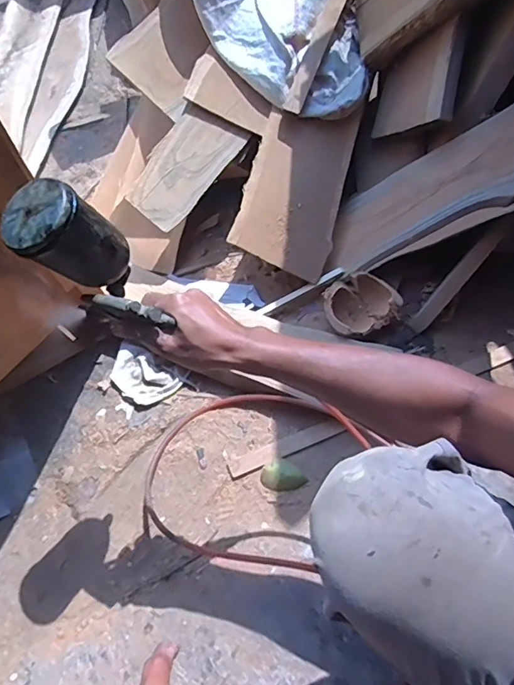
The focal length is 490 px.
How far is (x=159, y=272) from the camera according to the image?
38.28 inches

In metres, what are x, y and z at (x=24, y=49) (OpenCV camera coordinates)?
(-0.566, -0.717, 1.170)

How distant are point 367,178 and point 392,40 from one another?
0.259m

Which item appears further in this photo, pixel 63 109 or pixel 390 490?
pixel 63 109

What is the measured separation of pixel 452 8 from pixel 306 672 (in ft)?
3.358

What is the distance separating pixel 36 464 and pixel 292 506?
43.6 centimetres

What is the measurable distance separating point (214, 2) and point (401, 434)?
813 mm

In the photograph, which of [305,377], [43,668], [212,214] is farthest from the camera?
[212,214]

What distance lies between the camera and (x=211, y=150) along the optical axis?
0.874m

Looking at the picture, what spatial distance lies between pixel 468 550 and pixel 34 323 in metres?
0.647

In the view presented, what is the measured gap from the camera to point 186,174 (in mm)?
867

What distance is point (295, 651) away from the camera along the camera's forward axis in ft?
2.254

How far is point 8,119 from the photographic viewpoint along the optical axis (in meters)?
1.102

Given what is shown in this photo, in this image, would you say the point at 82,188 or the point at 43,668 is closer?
the point at 43,668

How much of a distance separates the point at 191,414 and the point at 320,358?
423mm

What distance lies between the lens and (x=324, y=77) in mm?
899

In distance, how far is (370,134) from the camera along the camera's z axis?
0.976 metres

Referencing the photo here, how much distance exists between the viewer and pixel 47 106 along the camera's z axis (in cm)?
112.5

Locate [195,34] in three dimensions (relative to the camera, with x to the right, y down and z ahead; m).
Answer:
(-0.110, -0.560, 0.855)

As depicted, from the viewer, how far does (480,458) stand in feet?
1.470

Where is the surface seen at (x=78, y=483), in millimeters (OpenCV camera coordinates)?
(-291, 228, 830)

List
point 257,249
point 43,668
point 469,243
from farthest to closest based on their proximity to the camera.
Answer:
point 257,249
point 469,243
point 43,668
